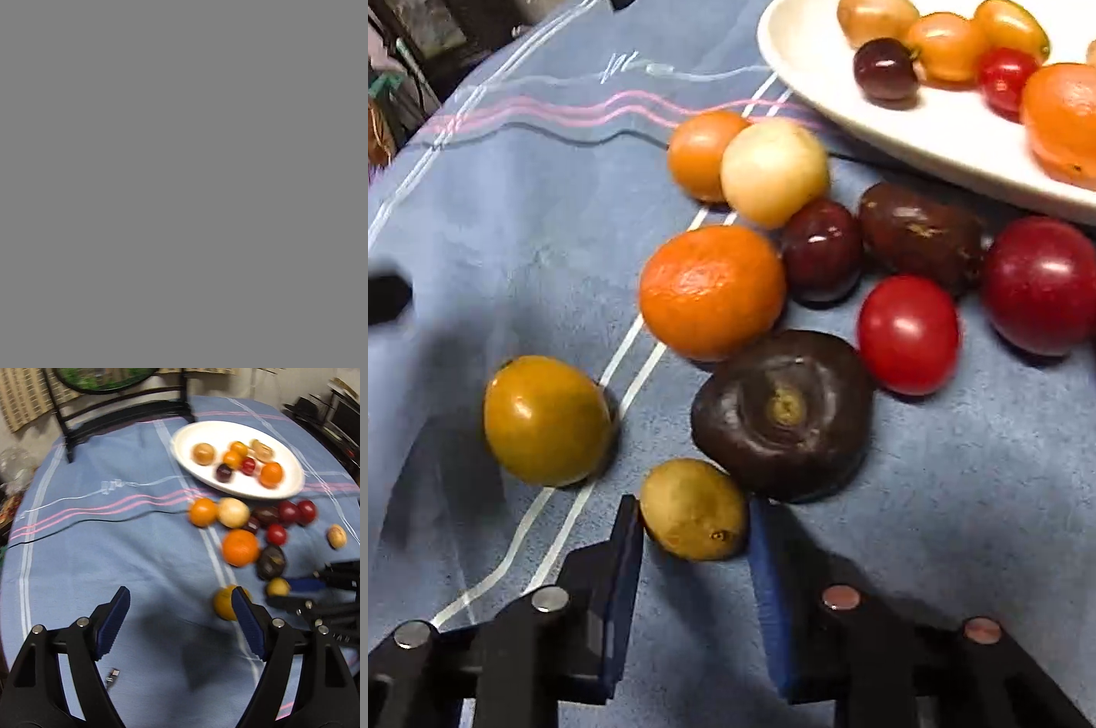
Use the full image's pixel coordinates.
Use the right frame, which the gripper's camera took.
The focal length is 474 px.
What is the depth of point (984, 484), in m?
0.107
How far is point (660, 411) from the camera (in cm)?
15.1
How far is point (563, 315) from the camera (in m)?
0.182
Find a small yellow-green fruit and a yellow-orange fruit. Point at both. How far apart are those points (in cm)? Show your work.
Small yellow-green fruit: pixel (696, 509), depth: about 11.0 cm
Yellow-orange fruit: pixel (545, 419), depth: about 12.6 cm
Difference in the image plane: about 4.7 cm
Depth difference = 12.6 - 11.0 = 1.6 cm
Straight-line distance = sqrt(difference in the image plane^2 + depth difference^2) = sqrt(4.7^2 + 1.6^2) = 5.0 cm
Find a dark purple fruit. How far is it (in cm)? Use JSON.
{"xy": [781, 414], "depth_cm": 11.5}
